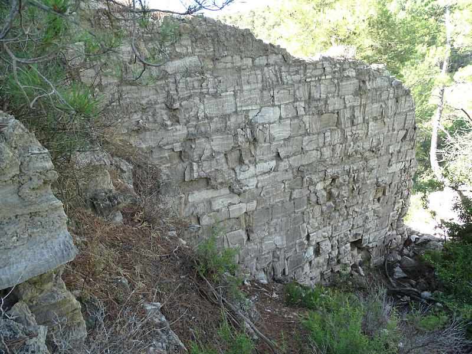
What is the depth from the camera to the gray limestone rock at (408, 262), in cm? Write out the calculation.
Edge pixels: (400, 263), (416, 263)
Real size across the view ≈ 29.3 cm
Apparent size = 416 - 400 = 16 px
Focal length ≈ 380 px
Distance = focal length * real size / apparent size = 380 * 29.3 / 16 = 695.9 cm
